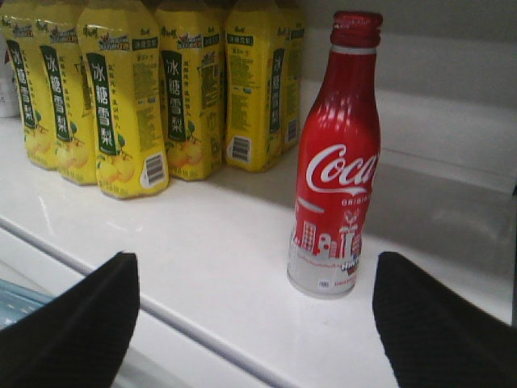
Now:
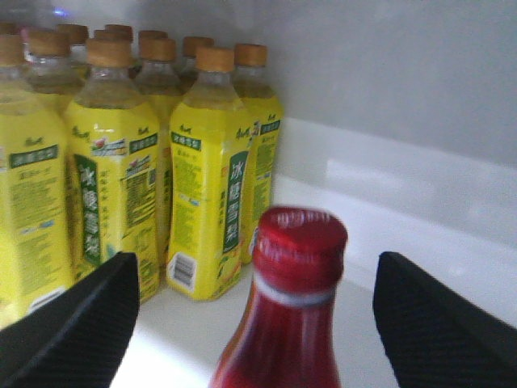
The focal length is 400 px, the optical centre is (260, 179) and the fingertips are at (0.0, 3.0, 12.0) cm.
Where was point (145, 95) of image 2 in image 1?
[208, 5]
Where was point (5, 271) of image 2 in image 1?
[129, 132]
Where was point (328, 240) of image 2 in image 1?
[373, 16]
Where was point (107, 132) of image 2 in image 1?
[189, 29]
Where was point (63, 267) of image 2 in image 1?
[161, 137]
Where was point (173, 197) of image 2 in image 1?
[228, 92]
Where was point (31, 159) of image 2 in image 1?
[143, 45]
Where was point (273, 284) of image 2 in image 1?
[344, 42]
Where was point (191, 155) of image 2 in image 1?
[244, 51]
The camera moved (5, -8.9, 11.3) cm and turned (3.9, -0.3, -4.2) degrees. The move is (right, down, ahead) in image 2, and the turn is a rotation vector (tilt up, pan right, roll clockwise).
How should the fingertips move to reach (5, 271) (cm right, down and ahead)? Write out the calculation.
In image 1: (129, 132)
Lens distortion: small
Corrected for the turn = (129, 132) rotated by (-3.9, 0.3, 4.2) degrees = (135, 150)
Parallax in x = 135 - 5 = 130 px
Pixels from centre = 135 - 260 = -125 px
Depth = (focal length * move right - pixels from centre * move ahead) / parallax = (400 * 5 - (-125) * 11.3) / 130 = (2000 - (-1412.5)) / 130 = 3412.5 / 130 = 26.2 cm
Right of the camera = (x - centre x) * depth / focal length = (5 - 260) * 26.2 / 400 = -16.7 cm
Down from the camera = (y - centre y) * depth / focal length = (271 - 179) * 26.2 / 400 = 6.0 cm
From the fingertips = (right, down, depth) - fingertips = (-16.7, 6.0, 26.2) - (0.0, 3.0, 12.0) = (-16.7, 3.0, 14.2) cm
Is that point where the fingertips would close? no
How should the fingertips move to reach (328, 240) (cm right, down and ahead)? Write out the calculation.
In image 1: (373, 16)
Lens distortion: small
Corrected for the turn = (373, 16) rotated by (-3.9, 0.3, 4.2) degrees = (383, 55)
Parallax in y = 55 - 240 = -185 px
Pixels from centre = 55 - 179 = -124 px
Depth = (focal length * move down - pixels from centre * move ahead) / parallax = (400 * (-8.9) - (-124) * 11.3) / (-185) = (-3560 - (-1401.2)) / (-185) = -2158.8 / (-185) = 11.7 cm
Right of the camera = (x - centre x) * depth / focal length = (328 - 260) * 11.7 / 400 = 2.0 cm
Down from the camera = (y - centre y) * depth / focal length = (240 - 179) * 11.7 / 400 = 1.8 cm
From the fingertips = (right, down, depth) - fingertips = (2.0, 1.8, 11.7) - (0.0, 3.0, 12.0) = (2.0, -1.2, -0.3) cm
Is that point where the fingertips would close? maybe
